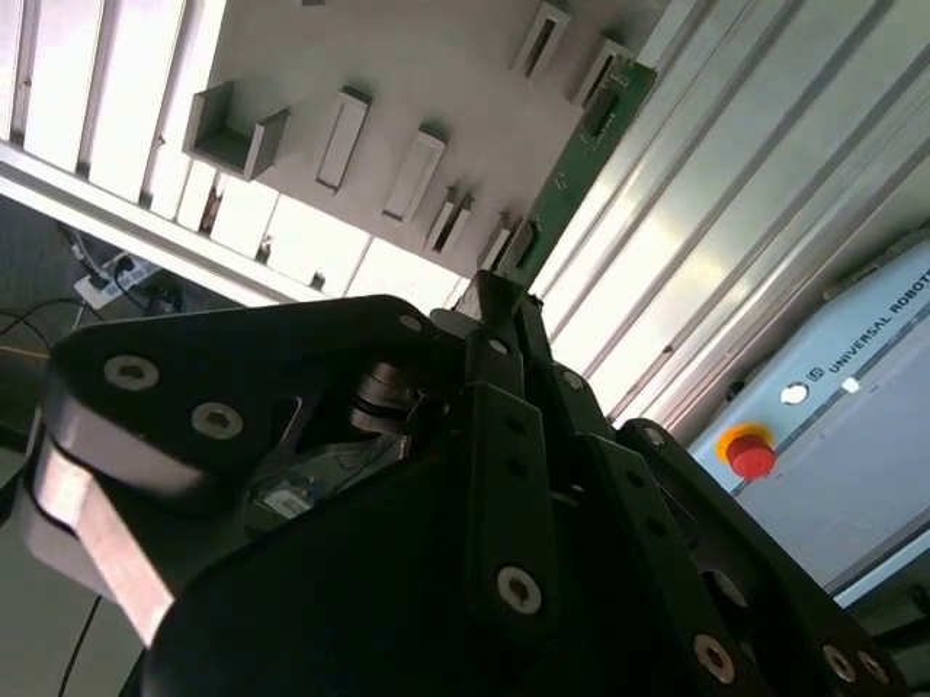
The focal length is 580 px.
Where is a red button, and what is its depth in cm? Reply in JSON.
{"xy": [750, 456], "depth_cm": 38.0}
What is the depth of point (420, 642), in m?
0.06
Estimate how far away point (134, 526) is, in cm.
6.6
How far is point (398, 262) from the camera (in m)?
0.38
